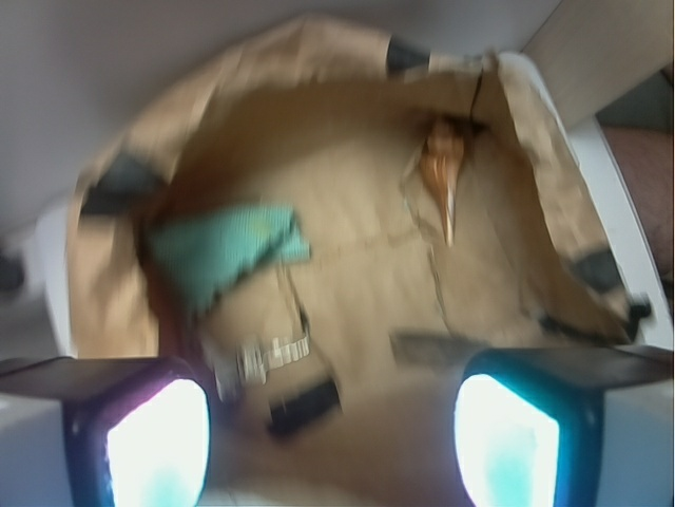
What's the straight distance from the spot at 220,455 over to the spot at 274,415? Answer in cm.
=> 4.6 centimeters
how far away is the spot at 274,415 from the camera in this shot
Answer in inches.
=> 9.3 inches
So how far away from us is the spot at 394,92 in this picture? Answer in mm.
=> 195 millimeters
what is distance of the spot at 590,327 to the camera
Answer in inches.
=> 6.9 inches
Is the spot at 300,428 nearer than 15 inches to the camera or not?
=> Yes
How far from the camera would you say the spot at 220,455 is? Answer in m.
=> 0.233 meters
